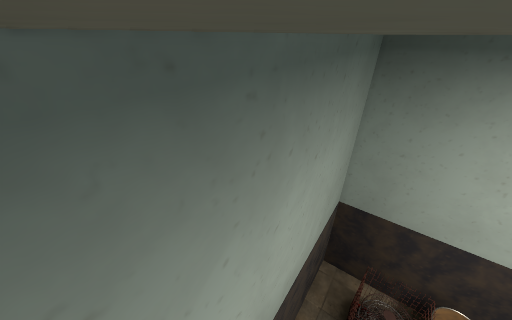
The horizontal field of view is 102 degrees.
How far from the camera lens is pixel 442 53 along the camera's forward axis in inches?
51.55

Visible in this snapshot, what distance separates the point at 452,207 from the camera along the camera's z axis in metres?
1.624

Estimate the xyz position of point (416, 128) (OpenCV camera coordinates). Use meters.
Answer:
(1.183, -0.232, 1.549)

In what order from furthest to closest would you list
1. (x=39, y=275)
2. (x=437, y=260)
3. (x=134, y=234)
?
(x=437, y=260) > (x=134, y=234) > (x=39, y=275)

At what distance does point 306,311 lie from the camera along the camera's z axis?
2.207 m

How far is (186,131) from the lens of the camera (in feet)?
1.074

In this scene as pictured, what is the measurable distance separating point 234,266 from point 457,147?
68.19 inches

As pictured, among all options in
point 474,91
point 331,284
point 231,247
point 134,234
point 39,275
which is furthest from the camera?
point 331,284

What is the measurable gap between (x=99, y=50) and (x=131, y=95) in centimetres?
5.1

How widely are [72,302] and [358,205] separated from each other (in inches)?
87.86

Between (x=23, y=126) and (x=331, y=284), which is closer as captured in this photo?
(x=23, y=126)

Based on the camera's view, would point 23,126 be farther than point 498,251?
No

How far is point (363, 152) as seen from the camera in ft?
6.057

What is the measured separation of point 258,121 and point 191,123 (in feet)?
0.629

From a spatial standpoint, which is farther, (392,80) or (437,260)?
(437,260)

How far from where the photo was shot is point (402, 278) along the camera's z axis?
84.23 inches

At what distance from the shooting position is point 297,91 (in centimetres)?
60.6

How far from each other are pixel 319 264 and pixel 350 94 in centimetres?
208.1

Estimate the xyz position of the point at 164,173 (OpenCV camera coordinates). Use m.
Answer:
(-0.138, 0.020, 0.318)

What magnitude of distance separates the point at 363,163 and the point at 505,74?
97.6 centimetres

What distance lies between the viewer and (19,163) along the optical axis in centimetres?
18.8

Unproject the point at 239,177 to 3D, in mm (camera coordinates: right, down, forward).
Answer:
(-39, 41, 492)

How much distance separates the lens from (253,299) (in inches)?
33.59
